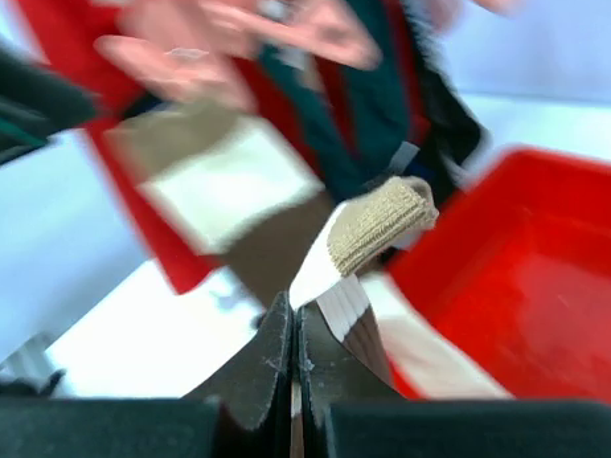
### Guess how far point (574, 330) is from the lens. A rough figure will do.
45cm

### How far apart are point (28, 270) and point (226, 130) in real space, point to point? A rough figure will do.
69cm

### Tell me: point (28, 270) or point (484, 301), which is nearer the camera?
point (484, 301)

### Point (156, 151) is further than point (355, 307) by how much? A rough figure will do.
8cm

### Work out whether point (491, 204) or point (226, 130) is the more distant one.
point (491, 204)

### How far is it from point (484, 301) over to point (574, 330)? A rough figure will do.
9cm

